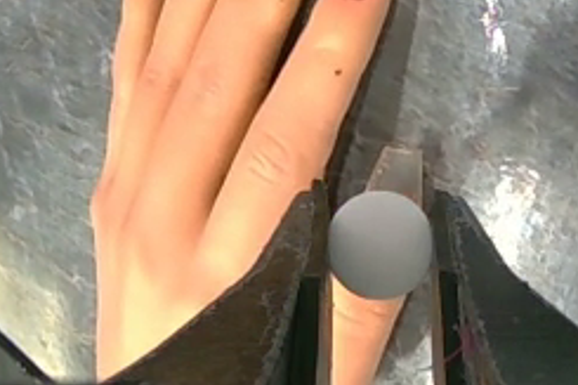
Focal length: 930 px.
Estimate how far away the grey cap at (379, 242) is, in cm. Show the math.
Actual span ≈ 1.5 cm
Opposite edges: (379, 192), (379, 298)
Apparent span = 298 - 192 = 106 px
Distance = focal length * actual span / apparent span = 930 * 1.5 / 106 = 13.2 cm
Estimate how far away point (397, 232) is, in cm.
13.3
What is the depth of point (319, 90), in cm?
17.5
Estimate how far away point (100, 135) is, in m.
0.263
